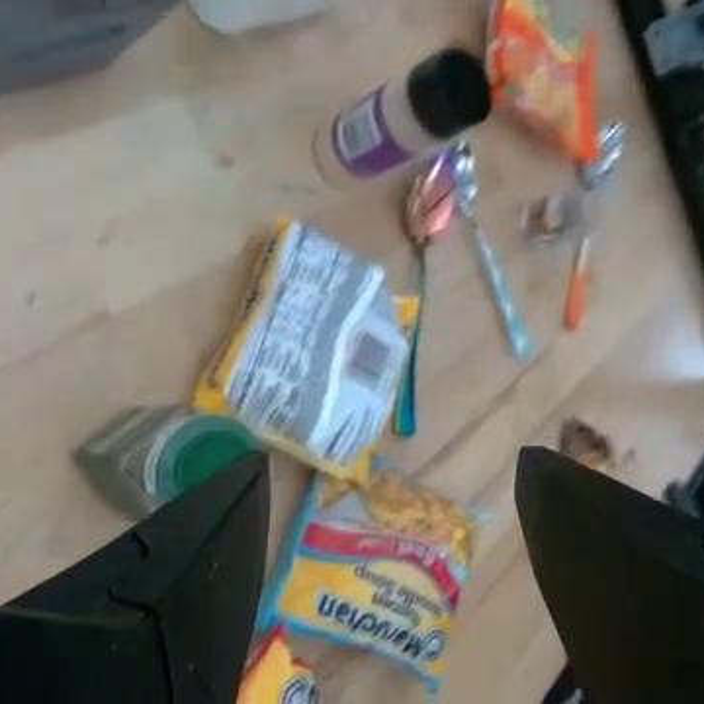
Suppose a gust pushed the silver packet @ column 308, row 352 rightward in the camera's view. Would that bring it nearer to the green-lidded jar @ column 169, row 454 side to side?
No
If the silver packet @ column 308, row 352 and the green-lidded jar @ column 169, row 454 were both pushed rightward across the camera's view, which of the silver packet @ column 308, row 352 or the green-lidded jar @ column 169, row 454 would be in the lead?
The silver packet
